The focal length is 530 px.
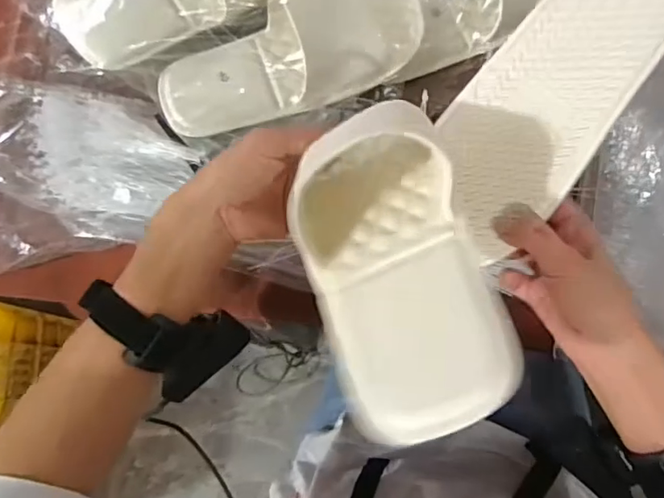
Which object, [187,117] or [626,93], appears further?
[187,117]

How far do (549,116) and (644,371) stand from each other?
0.170m

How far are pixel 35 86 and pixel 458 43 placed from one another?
38.7 cm

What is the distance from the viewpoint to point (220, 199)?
0.362 meters

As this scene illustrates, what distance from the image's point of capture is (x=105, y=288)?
1.207 ft

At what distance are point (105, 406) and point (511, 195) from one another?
29.3 cm

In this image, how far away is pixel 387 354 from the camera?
0.248 meters

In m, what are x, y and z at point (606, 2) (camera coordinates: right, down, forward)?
(0.167, -0.148, 0.310)

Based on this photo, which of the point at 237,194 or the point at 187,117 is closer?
the point at 237,194

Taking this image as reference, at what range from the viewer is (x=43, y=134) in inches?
20.16

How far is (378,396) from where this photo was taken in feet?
0.786

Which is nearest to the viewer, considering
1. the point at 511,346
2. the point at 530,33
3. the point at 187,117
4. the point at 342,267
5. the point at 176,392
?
the point at 511,346

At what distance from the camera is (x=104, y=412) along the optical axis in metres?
0.350

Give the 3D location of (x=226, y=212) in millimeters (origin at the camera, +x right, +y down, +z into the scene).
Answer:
(-67, -23, 368)

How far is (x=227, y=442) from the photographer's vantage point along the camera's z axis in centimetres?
123.1

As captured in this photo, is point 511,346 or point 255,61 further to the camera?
point 255,61

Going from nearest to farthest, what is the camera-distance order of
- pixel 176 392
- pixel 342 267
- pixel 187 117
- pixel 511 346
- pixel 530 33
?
pixel 511 346, pixel 342 267, pixel 530 33, pixel 176 392, pixel 187 117

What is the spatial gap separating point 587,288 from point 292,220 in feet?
0.608

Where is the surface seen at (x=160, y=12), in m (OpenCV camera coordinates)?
(-0.140, -0.198, 0.485)

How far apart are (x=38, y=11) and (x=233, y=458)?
3.189ft

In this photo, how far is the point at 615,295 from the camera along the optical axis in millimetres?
313

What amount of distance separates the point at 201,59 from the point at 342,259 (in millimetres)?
291

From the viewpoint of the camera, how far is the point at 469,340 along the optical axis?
240 millimetres
